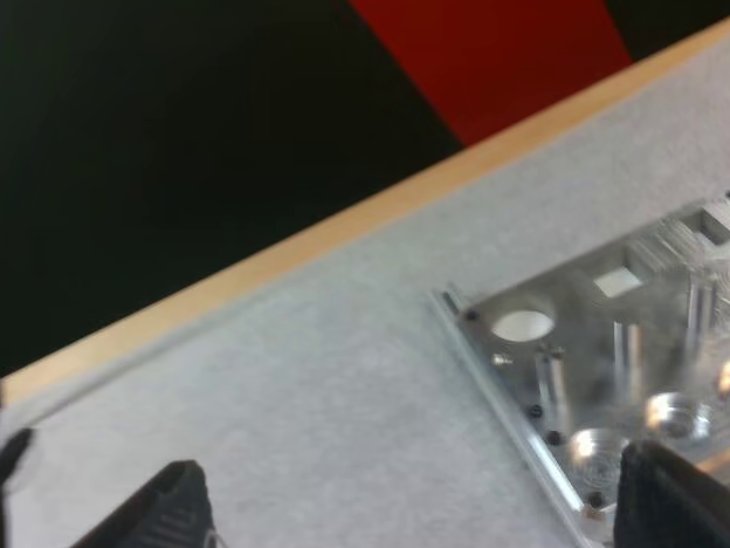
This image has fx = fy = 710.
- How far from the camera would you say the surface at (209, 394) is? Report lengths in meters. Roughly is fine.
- I'd estimate 0.61 m.
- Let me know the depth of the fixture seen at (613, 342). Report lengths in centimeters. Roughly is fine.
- 47 cm.
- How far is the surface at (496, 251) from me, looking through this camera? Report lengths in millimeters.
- 629 mm or so.
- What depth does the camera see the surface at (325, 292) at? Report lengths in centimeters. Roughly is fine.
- Roughly 65 cm.
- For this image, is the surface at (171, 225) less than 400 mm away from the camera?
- No.
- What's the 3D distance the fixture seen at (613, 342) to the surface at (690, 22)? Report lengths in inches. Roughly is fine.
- About 36 in, straight-line.
